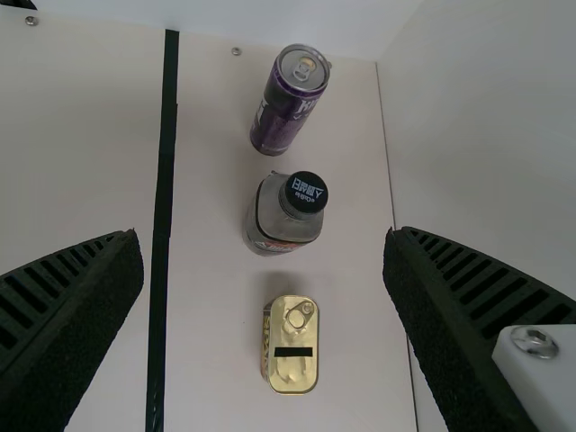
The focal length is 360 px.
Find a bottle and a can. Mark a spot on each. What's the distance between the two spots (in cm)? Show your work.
Bottle: pixel (284, 216), depth ≈ 31.3 cm
Can: pixel (299, 78), depth ≈ 34.3 cm
Gap across the image ≈ 13.4 cm
Depth gap = 34.3 − 31.3 = 3.0 cm
Total distance = √(gap across the image² + depth gap²) = √(13.4² + 3.0²) = 13.7 cm
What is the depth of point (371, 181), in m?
0.511
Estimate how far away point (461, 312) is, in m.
0.075
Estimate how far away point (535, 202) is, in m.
0.308
